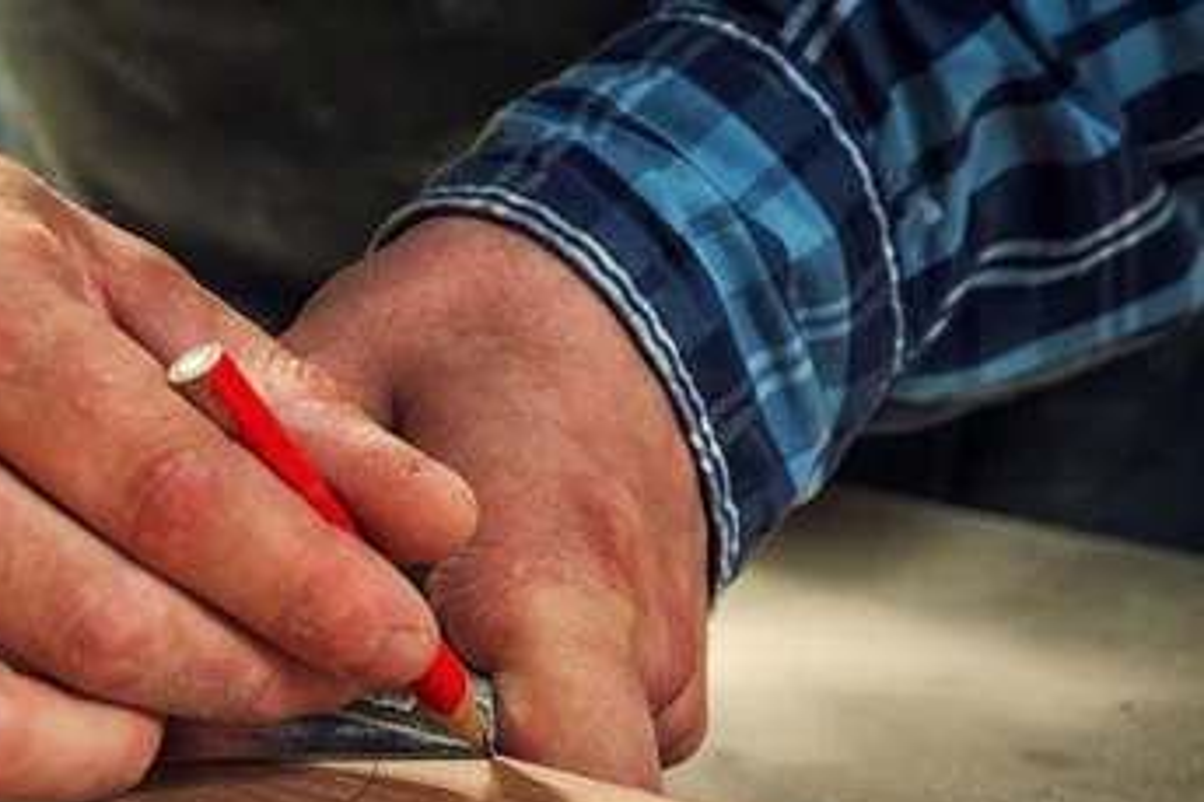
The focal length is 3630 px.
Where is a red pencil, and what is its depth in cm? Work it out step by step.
Location: (299, 474)
Edges: (194, 348), (488, 751)
Apparent size = √((488 - 194)² + (751 - 348)²) = 499 px
True size ≈ 7.4 cm
Depth = focal length × true size / apparent size = 3630 × 7.4 / 499 = 53.8 cm
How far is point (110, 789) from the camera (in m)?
0.56
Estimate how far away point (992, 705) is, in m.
0.77
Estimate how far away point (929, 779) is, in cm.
72.4
